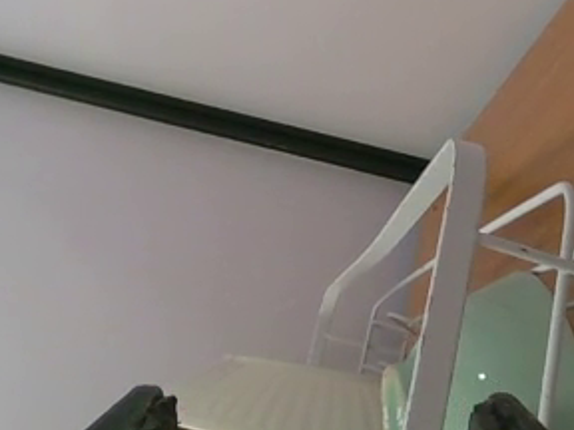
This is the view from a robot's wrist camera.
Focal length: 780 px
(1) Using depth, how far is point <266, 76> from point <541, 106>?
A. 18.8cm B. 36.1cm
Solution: B
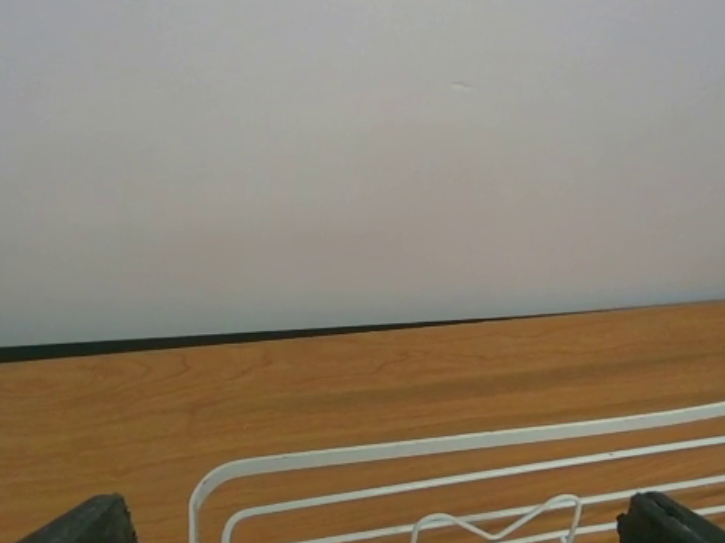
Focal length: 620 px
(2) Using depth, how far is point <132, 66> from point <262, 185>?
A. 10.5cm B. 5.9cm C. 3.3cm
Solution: A
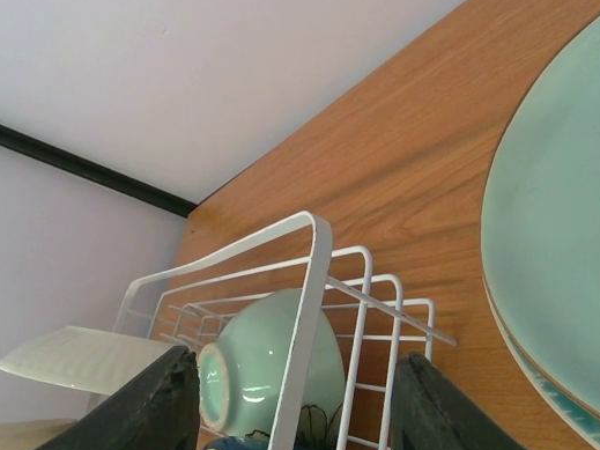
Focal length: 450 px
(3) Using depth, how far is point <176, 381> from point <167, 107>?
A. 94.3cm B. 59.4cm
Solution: B
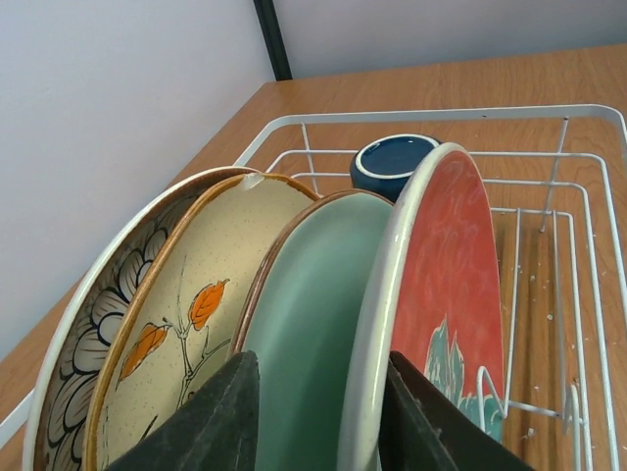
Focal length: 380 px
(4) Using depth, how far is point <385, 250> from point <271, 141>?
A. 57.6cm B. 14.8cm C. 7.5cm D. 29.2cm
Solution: A
